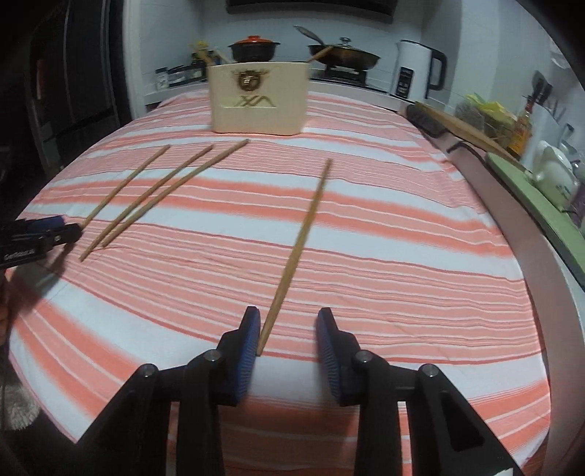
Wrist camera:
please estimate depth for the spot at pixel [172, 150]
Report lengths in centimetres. 29.1
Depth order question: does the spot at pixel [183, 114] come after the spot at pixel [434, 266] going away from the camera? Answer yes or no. Yes
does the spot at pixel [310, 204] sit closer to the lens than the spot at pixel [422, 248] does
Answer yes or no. No
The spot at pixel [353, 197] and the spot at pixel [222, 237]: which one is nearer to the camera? spot at pixel [222, 237]
